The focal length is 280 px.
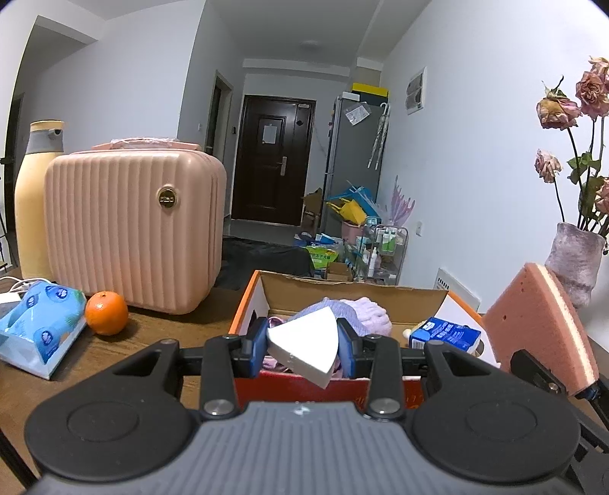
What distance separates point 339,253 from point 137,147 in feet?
7.970

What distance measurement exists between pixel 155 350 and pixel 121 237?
0.327 meters

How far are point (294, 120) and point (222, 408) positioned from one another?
4.822 m

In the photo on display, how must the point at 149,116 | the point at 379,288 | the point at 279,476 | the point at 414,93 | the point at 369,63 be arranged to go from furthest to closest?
the point at 369,63, the point at 149,116, the point at 414,93, the point at 379,288, the point at 279,476

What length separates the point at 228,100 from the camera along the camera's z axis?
3588 millimetres

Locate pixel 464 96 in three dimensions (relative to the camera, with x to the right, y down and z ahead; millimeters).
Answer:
(868, -845, 1176)

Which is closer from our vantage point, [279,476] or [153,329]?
[279,476]

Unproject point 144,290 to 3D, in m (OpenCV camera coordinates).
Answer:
(-0.228, 0.052, 0.363)

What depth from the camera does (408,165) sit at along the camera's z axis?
2.059 m

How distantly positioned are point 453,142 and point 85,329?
1.704 metres

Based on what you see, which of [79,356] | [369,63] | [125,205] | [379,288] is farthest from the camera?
[369,63]

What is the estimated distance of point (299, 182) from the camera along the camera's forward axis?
4.636 metres

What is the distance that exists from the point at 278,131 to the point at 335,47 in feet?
5.706

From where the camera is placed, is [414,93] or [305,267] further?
[414,93]

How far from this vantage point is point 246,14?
229.0 cm

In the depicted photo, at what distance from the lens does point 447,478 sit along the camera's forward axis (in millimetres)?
34

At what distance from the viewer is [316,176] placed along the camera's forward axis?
4605 millimetres

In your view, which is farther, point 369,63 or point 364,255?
point 369,63

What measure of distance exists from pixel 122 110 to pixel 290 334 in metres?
3.088

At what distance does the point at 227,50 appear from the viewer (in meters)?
2.916

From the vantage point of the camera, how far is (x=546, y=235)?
0.669m

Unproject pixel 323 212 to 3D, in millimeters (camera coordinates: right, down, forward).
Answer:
(214, -436, 2955)

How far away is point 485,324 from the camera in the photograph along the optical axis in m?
0.194
